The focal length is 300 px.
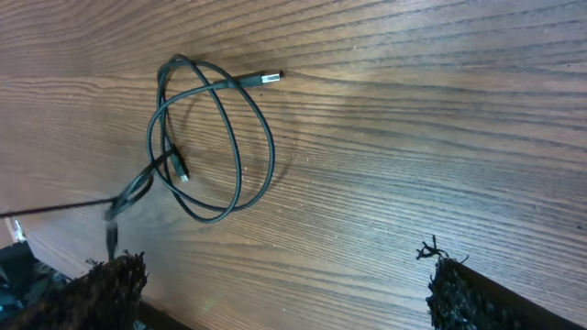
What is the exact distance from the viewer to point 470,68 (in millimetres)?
159

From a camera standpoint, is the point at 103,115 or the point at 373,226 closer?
the point at 373,226

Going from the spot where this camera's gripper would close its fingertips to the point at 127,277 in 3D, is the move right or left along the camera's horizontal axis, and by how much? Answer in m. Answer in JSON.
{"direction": "left", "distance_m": 0.047}

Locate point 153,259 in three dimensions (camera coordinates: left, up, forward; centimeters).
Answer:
(19.5, -13.7, 42.0)

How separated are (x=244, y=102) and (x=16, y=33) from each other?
1.186ft

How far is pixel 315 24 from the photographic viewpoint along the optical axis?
19.1 centimetres

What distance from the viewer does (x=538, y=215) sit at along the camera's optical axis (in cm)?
16.8

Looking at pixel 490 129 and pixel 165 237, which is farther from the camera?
pixel 165 237

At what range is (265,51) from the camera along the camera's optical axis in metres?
0.215

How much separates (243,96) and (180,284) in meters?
0.303

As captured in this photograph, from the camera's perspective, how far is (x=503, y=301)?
6.7 centimetres

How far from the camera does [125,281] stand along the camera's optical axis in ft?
0.275

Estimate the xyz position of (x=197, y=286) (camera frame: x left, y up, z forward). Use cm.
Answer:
(12.2, -16.1, 38.8)

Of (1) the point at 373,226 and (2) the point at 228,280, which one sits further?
(2) the point at 228,280

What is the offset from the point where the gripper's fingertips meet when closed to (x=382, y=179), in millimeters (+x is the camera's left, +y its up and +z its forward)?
(-64, 24, 113)

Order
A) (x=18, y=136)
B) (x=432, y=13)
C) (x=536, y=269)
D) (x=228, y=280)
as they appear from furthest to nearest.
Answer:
(x=18, y=136), (x=228, y=280), (x=536, y=269), (x=432, y=13)

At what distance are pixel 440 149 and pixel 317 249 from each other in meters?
0.134

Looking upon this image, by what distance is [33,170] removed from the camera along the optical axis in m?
0.522

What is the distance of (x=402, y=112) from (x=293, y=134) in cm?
8.1

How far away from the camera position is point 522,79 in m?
0.150

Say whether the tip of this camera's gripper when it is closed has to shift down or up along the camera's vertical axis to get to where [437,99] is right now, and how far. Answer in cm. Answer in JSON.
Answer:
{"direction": "up", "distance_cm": 7.2}

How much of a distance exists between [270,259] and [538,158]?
0.753 ft

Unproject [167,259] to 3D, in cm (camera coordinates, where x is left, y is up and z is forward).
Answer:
(16.7, -13.0, 40.1)

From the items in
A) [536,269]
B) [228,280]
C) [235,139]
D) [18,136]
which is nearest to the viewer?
[536,269]

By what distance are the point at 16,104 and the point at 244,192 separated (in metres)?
0.434

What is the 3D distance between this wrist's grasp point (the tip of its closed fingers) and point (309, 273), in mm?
195

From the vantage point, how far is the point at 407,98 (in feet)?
0.591
